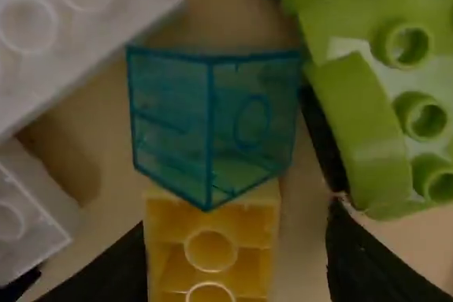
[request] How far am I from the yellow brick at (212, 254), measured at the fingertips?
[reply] 22 mm.
